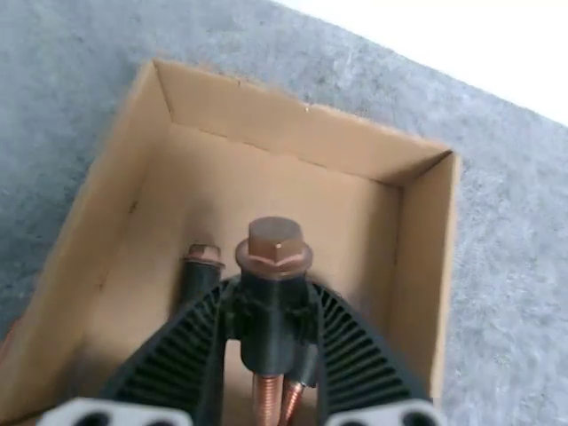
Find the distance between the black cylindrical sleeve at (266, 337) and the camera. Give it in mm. 113 millimetres
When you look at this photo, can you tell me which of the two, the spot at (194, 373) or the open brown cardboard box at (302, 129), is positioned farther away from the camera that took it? the open brown cardboard box at (302, 129)
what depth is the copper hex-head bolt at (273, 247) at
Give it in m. 0.103 metres
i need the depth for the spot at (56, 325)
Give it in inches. 6.0 inches
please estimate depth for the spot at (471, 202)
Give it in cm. 24.6 centimetres
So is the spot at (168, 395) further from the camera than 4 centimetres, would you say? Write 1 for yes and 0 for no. 1
